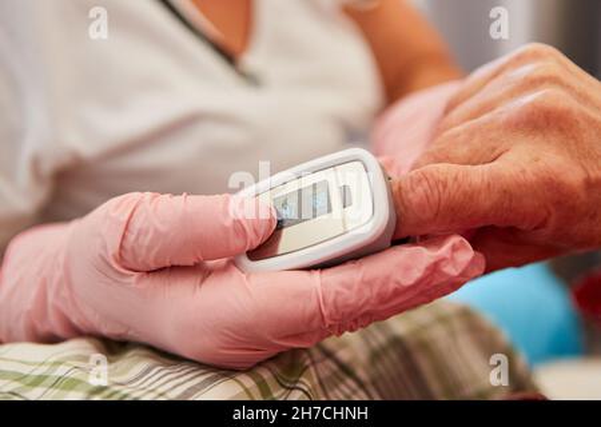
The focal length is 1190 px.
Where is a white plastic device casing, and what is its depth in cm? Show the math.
Position in the image: (345, 240)
Endpoints: (237, 264), (389, 188)
Size in pixels = √((389 − 237)² + (264 − 188)²) = 170 px
Real size ≈ 5.7 cm
Distance = focal length × real size / size in pixels = 1190 × 5.7 / 170 = 39.9 cm
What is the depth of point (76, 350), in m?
0.433
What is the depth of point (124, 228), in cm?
40.6
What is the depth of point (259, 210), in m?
0.405
